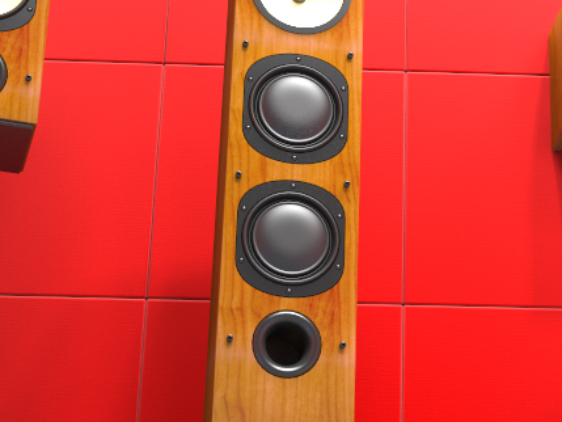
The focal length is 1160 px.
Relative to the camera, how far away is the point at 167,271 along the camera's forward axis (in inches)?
90.6

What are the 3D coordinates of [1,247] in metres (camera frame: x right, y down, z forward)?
(-0.54, 0.07, 2.33)

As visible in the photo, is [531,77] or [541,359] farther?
[531,77]

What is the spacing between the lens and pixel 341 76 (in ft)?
6.00

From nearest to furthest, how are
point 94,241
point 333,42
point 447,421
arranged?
point 333,42 → point 447,421 → point 94,241

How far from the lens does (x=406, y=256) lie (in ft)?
7.51

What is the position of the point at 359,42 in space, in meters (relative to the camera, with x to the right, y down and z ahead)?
(0.13, -0.27, 1.85)

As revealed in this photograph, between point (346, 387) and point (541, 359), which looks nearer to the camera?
point (346, 387)

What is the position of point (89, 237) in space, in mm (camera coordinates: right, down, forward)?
(-373, 54, 2333)

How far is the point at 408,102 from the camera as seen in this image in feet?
7.85

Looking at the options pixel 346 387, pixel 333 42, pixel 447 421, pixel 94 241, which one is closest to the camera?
pixel 346 387

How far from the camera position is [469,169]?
2338 millimetres

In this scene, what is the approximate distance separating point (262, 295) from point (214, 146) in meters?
0.74

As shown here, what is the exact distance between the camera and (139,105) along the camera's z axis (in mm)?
2419

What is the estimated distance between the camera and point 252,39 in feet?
6.00

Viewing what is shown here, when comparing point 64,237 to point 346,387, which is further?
point 64,237

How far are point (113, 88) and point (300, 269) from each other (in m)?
0.87

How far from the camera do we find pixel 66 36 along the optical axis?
2479 millimetres

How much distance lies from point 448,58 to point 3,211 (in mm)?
953

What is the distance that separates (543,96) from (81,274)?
1.00 meters

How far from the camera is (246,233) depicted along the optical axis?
173 centimetres

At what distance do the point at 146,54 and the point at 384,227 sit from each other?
0.62m

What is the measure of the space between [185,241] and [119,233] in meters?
0.13
